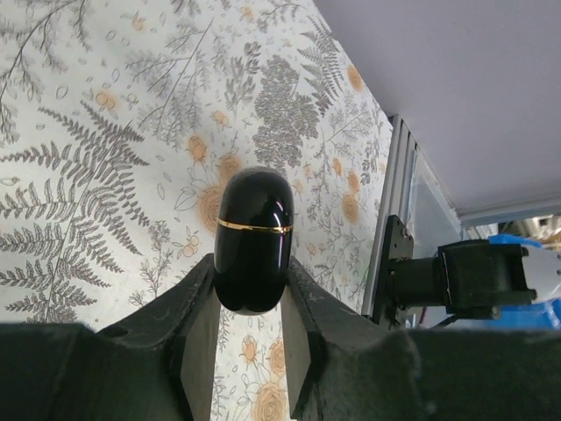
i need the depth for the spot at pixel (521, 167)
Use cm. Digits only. 70.1
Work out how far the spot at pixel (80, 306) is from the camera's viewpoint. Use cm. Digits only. 21.7
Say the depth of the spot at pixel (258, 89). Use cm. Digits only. 39.3
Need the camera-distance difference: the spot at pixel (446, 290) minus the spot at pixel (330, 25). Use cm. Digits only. -12.9
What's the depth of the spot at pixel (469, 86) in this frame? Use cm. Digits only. 61.2
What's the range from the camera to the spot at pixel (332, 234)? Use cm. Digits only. 44.4
